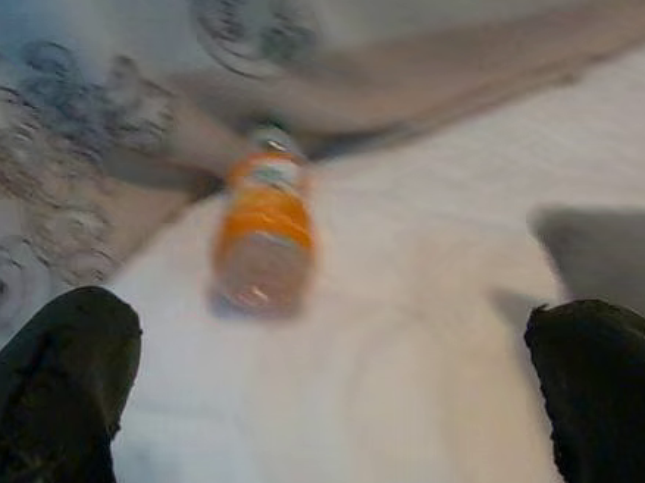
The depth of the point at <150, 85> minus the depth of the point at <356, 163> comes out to -12 cm.
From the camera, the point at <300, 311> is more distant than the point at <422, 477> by 7 cm.
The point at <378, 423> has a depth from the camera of 30 cm.
